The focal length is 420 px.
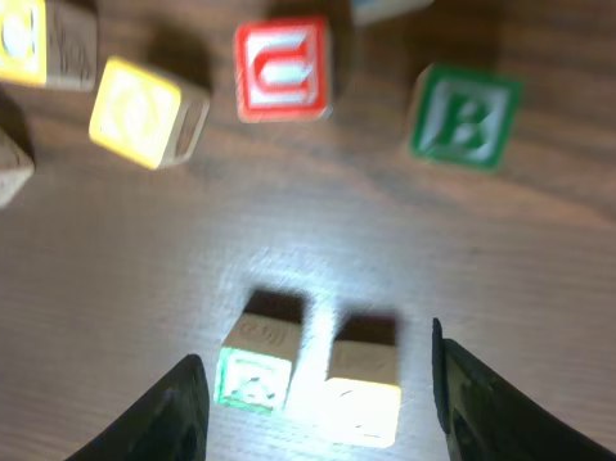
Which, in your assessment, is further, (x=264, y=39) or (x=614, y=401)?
(x=614, y=401)

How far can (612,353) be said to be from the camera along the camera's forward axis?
7.07 inches

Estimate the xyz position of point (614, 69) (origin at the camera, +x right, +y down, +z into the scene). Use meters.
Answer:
(0.113, -0.059, 0.152)

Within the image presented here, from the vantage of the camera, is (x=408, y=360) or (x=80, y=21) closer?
(x=80, y=21)

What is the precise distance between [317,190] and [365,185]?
21mm

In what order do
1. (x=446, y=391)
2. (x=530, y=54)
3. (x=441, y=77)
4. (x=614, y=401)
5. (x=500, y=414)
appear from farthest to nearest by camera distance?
(x=614, y=401)
(x=530, y=54)
(x=441, y=77)
(x=446, y=391)
(x=500, y=414)

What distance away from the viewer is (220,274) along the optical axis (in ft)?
0.640

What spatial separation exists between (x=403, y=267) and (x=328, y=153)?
5.9cm

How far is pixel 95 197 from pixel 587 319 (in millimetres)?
226

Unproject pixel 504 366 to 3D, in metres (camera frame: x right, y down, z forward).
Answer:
(0.089, 0.062, 0.188)

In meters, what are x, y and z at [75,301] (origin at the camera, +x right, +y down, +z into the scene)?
(-0.118, 0.036, 0.211)

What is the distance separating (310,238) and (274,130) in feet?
0.160

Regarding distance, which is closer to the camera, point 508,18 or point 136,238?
point 508,18

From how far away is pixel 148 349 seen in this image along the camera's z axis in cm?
21.2

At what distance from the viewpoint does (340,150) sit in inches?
6.82

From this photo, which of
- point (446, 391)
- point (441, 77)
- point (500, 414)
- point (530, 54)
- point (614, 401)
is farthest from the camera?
point (614, 401)

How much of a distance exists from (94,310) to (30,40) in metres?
0.126

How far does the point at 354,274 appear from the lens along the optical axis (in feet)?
0.611

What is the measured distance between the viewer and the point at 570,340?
7.11 inches

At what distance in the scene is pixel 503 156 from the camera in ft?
0.541

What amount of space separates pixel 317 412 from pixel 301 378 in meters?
0.021

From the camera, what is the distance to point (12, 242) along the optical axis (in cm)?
20.7

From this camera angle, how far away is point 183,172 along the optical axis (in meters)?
0.185
